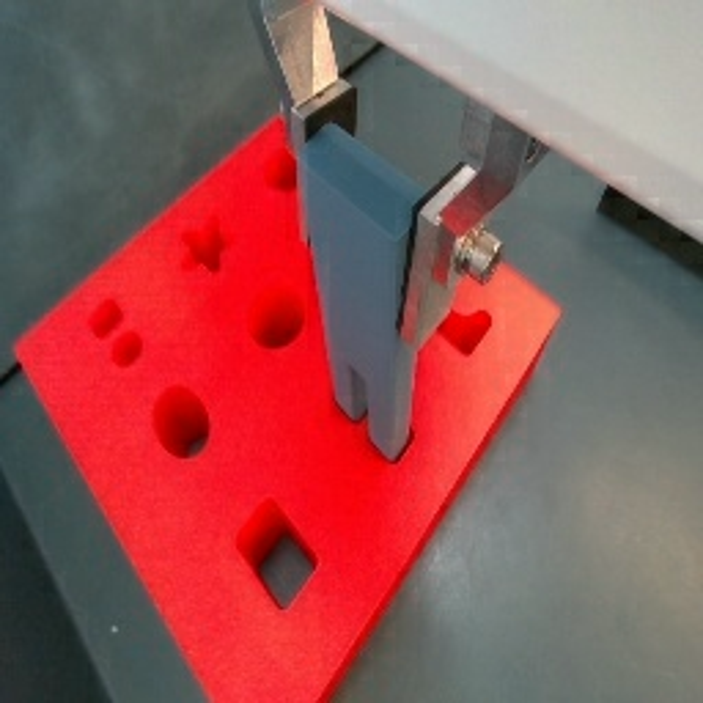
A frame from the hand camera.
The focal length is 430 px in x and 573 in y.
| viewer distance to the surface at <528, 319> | 9.4 inches |
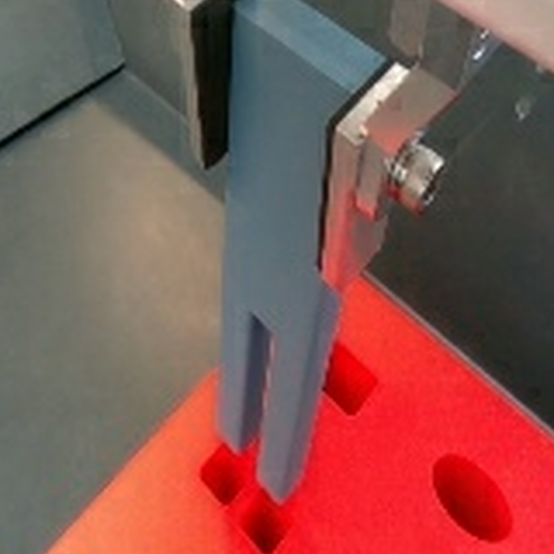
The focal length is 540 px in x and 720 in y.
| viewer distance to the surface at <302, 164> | 5.4 inches |
